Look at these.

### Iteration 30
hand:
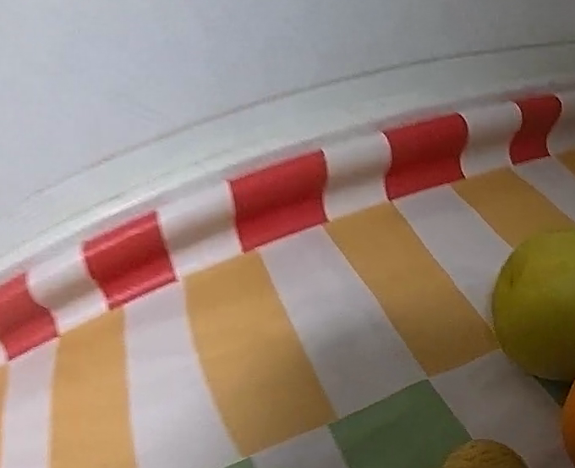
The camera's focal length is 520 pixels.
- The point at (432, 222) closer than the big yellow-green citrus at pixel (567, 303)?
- no
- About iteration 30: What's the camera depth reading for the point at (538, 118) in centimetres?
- approx. 25.1 centimetres

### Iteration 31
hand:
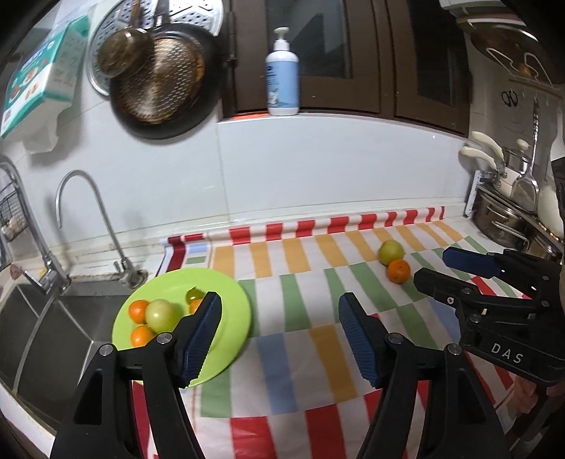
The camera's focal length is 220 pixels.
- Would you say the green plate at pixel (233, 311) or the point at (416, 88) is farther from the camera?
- the point at (416, 88)
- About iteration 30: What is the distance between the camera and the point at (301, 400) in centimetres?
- approx. 16.8 centimetres
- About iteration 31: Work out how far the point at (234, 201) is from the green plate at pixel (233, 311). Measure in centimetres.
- approx. 22.5 centimetres
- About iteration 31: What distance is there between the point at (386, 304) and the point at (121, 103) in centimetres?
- approx. 54.3 centimetres
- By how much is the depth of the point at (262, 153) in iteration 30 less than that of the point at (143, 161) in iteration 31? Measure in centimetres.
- 10.2 centimetres
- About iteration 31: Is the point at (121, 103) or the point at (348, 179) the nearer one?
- the point at (121, 103)
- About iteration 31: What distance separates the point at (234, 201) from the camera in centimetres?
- approx. 42.1 centimetres
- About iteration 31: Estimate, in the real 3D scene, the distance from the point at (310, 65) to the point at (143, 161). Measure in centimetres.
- approx. 40.0 centimetres
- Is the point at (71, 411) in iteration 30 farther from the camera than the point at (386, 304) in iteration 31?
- no
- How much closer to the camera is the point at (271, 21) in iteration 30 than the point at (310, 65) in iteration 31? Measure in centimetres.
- 12.9 centimetres
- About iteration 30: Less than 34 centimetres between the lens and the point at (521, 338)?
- yes
